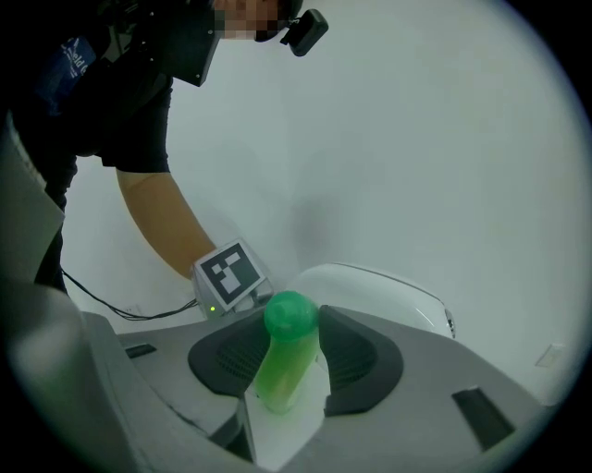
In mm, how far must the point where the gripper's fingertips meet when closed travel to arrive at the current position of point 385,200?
531

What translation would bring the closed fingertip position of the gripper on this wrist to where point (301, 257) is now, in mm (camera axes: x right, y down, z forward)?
(35, 91, 802)

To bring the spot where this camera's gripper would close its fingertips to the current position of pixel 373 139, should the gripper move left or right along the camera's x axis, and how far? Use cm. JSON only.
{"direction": "right", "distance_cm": 29.6}

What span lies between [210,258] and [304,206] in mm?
691

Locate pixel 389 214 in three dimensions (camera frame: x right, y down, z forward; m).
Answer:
(0.353, -0.078, 0.470)

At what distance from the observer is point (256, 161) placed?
749 millimetres

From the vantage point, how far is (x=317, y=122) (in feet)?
1.903

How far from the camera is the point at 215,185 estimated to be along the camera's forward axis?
63.6 centimetres

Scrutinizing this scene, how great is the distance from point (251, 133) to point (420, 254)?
40.56 inches

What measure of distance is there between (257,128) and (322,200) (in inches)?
23.81

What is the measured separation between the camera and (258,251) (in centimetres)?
81.3

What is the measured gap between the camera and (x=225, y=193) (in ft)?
2.193

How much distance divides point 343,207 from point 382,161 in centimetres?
25.1

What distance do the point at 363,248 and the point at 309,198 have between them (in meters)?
0.381

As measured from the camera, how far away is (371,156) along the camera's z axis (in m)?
0.457

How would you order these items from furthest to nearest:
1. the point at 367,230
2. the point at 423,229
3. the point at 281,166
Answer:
the point at 281,166, the point at 367,230, the point at 423,229

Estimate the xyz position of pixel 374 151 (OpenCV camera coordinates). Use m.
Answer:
(0.293, -0.316, 0.443)

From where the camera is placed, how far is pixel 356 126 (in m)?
0.455

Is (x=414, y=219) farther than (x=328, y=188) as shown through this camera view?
No

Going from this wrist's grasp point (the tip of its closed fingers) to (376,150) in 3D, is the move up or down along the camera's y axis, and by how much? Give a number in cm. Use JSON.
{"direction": "up", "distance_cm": 37.3}

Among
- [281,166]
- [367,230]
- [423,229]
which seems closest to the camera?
[423,229]

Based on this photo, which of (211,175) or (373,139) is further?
(211,175)

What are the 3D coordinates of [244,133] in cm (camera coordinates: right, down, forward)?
(-30.3, -59.4, 68.0)

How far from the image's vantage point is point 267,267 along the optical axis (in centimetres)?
85.7

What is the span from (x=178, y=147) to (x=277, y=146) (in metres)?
0.571

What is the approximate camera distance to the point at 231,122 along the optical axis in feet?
2.046

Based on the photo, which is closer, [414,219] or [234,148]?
[414,219]
